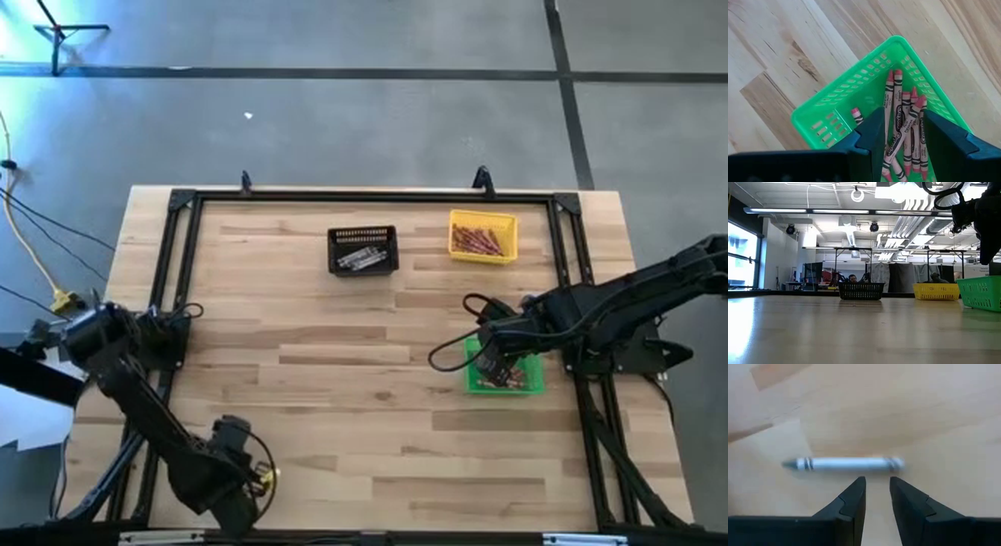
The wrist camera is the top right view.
Prompt: Advance the TCP 0.04 metres along its approach direction: would it remain short of the green bin at (837, 110)? (yes/no)
Response: yes

Prompt: can u tell if the green bin at (837, 110) is left or right of gripper
Response: left

